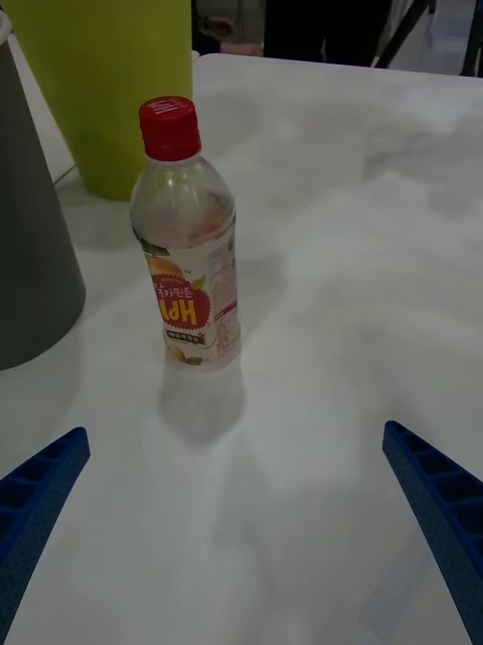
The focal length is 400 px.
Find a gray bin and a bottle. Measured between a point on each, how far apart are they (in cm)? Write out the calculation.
Gray bin: at (42, 287), depth ≈ 32.6 cm
Bottle: at (185, 223), depth ≈ 23.2 cm
Gap across the image ≈ 13.5 cm
Depth gap = 32.6 - 23.2 = 9.4 cm
Total distance = √(gap across the image² + depth gap²) = √(13.5² + 9.4²) = 16.5 cm
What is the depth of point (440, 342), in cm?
36.5
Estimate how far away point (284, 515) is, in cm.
27.4
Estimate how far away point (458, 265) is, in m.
0.43
